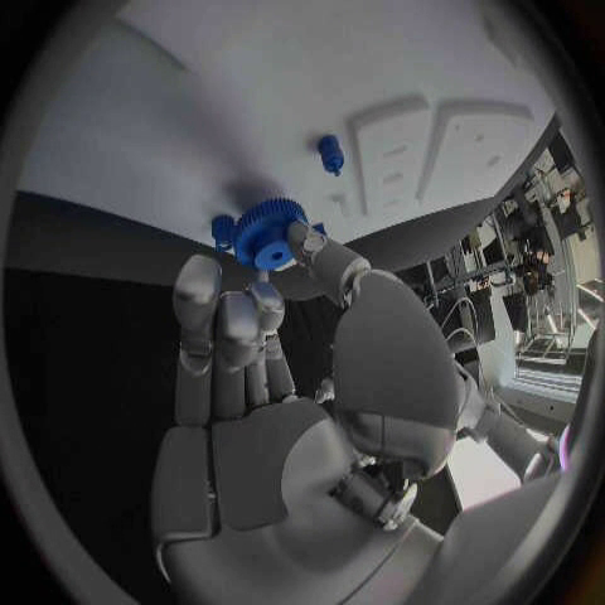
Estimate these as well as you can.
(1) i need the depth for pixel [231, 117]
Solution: Around 2.5 in
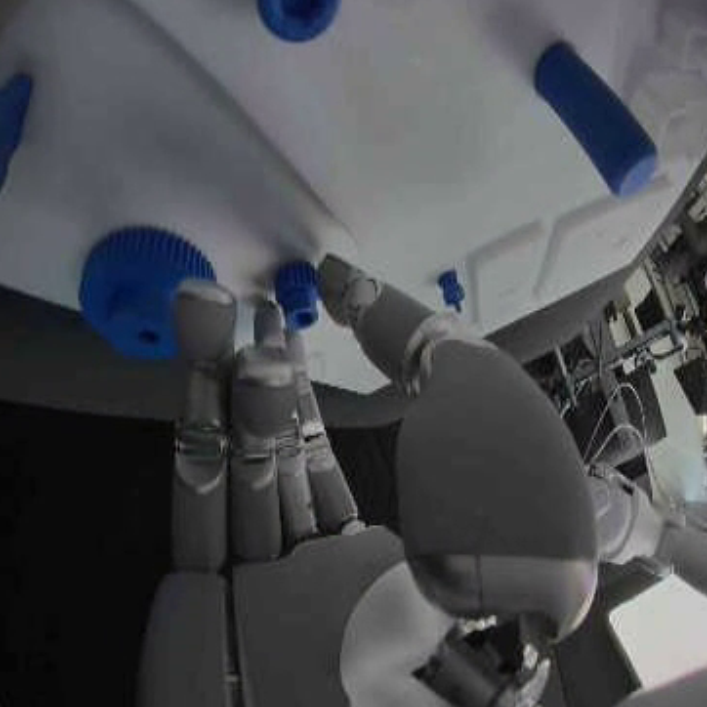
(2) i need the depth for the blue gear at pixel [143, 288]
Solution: Around 3.1 in
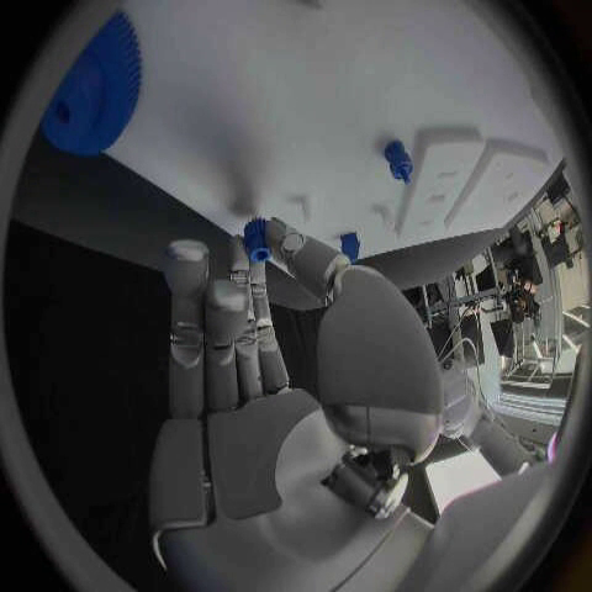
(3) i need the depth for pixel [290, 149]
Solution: Around 3.2 in
